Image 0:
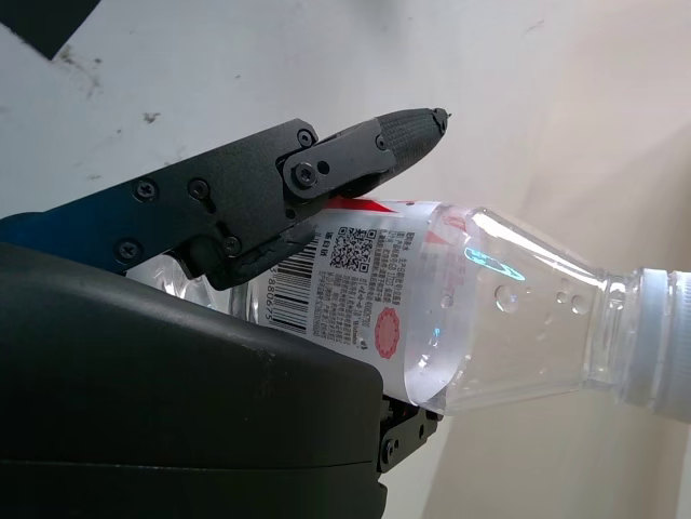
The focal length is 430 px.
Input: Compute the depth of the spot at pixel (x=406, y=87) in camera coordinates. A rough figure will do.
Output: 31 centimeters
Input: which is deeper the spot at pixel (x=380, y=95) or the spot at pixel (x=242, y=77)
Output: The spot at pixel (x=380, y=95)
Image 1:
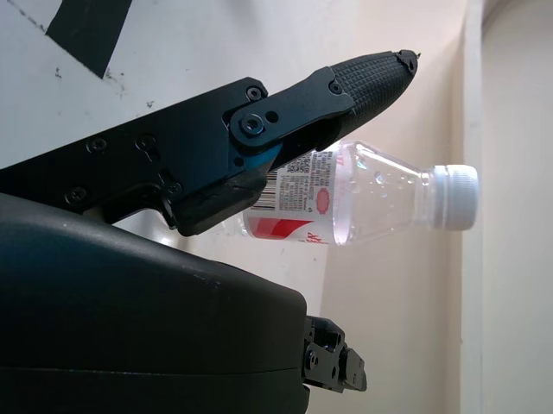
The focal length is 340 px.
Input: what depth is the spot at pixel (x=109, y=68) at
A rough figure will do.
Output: 17 centimeters
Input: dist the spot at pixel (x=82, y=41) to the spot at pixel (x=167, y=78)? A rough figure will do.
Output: 6 centimeters
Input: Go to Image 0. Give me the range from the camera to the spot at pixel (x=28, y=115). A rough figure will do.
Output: 13 centimeters
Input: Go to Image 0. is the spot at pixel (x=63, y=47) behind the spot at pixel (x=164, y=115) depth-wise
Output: No
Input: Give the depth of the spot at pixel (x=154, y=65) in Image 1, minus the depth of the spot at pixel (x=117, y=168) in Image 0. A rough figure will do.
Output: 5 centimeters
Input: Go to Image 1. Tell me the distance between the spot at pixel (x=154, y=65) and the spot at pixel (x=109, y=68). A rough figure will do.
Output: 4 centimeters
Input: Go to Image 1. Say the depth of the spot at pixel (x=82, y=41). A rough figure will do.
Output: 16 centimeters
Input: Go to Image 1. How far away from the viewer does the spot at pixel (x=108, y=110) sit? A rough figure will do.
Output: 17 centimeters
